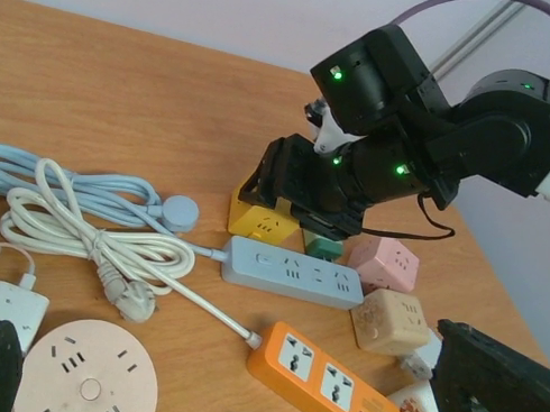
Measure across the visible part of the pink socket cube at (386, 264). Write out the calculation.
Physical size ≈ 8.3 cm
Edge pixels: (350, 266), (418, 264)
Size in pixels = √((418 − 350)² + (266 − 264)²) = 68 px
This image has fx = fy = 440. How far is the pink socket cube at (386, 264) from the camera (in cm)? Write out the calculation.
Distance from the camera = focal length × physical size / size in pixels = 440 × 8.3 / 68 = 53.7 cm
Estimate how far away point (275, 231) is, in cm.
47.7
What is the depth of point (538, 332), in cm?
72.6
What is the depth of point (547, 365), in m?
0.666
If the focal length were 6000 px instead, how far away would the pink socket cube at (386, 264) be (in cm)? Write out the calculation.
Distance from the camera = focal length × physical size / size in pixels = 6000 × 8.3 / 68 = 732.4 cm
